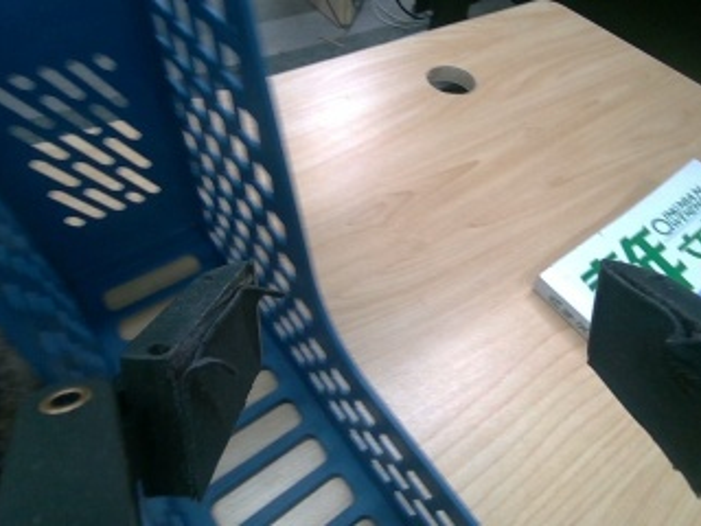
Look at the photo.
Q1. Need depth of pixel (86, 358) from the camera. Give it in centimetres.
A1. 20.8

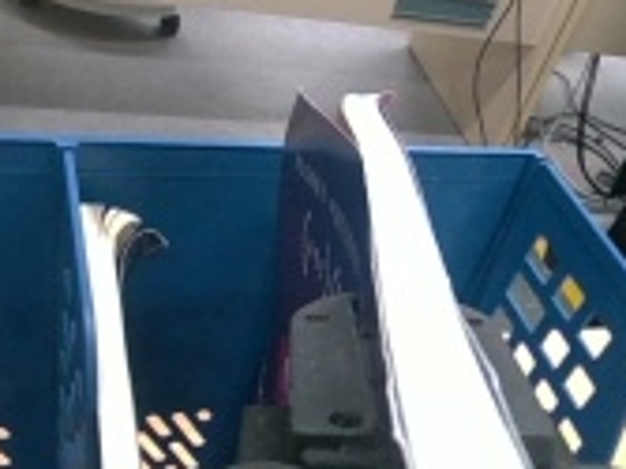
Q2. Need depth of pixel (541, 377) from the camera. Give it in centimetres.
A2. 29.4

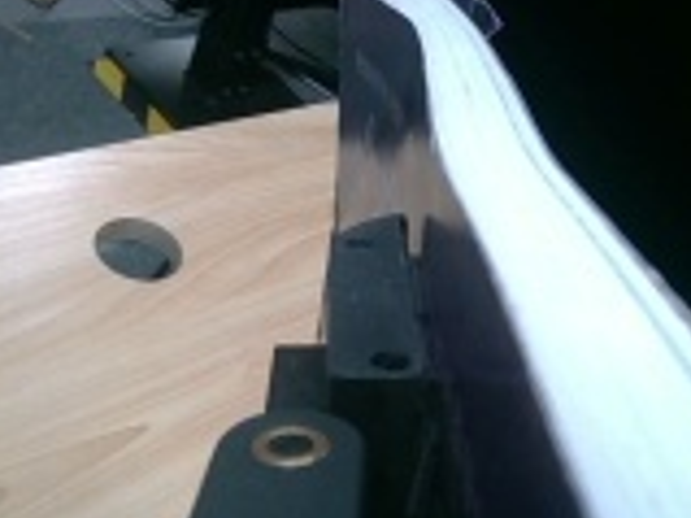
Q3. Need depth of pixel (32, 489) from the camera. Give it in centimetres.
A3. 40.2

